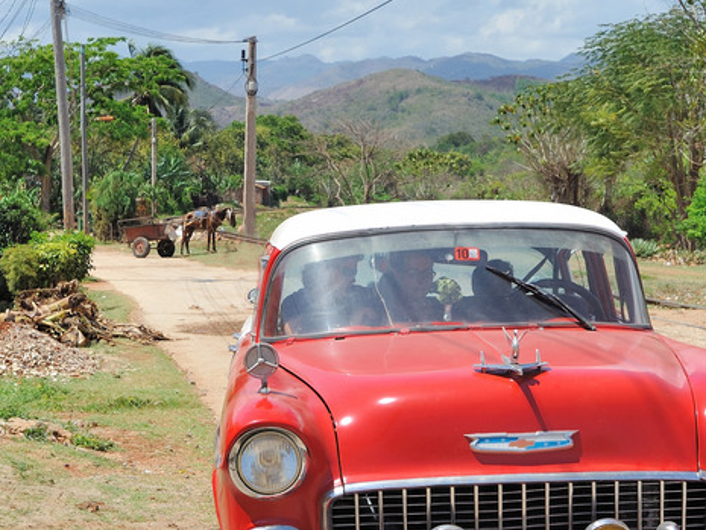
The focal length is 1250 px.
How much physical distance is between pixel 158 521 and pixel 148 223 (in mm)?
32606

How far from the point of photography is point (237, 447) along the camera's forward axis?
13.9 feet

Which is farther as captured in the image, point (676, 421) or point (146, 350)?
point (146, 350)

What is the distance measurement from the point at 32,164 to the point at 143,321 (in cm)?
3589

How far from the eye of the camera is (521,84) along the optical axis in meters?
47.5

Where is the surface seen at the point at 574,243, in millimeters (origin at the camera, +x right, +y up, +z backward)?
(985, 96, -5656)

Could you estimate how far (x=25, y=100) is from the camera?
5238 cm

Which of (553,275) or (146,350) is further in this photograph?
(146,350)

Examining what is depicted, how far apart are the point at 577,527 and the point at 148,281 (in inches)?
952

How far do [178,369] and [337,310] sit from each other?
30.5ft

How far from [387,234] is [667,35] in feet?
132

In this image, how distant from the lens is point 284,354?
5.06m

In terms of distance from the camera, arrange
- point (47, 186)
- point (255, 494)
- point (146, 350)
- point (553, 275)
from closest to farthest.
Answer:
point (255, 494) < point (553, 275) < point (146, 350) < point (47, 186)

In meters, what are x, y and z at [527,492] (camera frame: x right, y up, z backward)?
(0.59, -0.77, -4.29)

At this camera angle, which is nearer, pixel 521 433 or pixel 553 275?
pixel 521 433

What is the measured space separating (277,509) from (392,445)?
1.47 feet

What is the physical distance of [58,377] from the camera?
1270cm

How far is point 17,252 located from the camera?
22936 mm

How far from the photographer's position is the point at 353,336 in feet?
17.1

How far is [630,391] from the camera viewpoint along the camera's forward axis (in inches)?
174

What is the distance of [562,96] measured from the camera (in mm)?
45076

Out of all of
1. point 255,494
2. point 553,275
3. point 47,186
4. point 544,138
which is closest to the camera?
point 255,494

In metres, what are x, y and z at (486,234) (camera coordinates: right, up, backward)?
(0.58, 0.13, -5.53)
